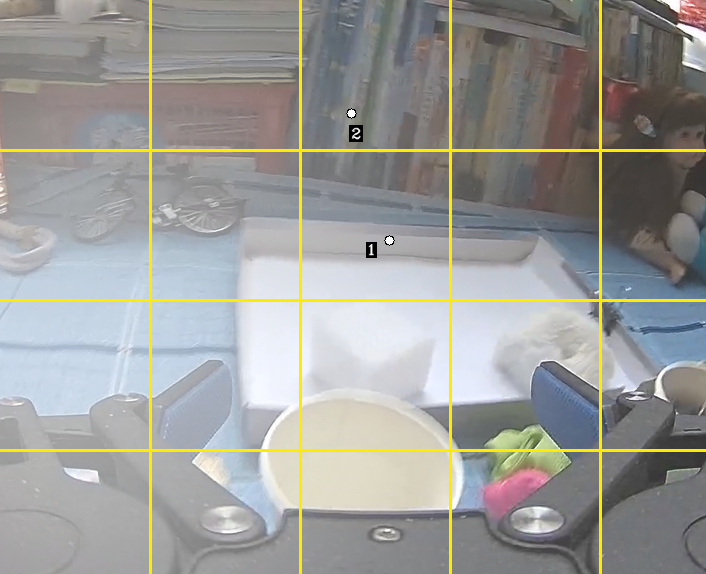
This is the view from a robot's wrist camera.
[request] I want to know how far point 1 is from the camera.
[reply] The camera is 48.8 centimetres from point 1.
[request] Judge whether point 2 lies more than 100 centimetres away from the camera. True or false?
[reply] False
